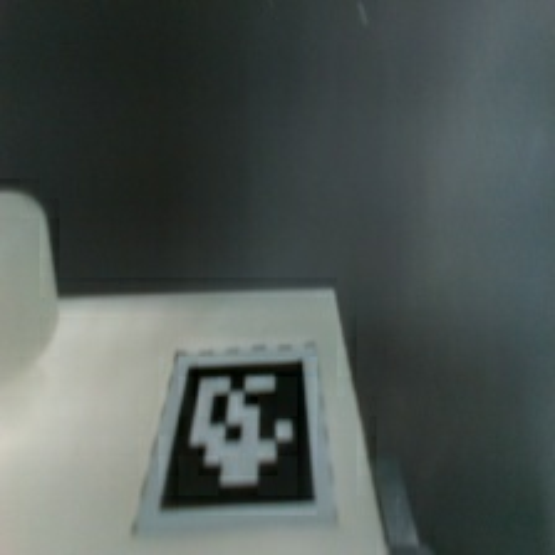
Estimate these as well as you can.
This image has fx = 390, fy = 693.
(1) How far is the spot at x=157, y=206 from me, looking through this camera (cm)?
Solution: approximately 14.3 centimeters
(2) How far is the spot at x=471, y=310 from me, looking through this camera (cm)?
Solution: approximately 16.3 centimeters
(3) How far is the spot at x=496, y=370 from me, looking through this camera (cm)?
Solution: approximately 17.0 centimeters
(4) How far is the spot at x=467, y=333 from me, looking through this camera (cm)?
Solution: approximately 16.5 centimeters
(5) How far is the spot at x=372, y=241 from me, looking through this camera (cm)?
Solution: approximately 15.3 centimeters
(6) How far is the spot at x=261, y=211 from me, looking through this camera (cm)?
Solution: approximately 14.7 centimeters
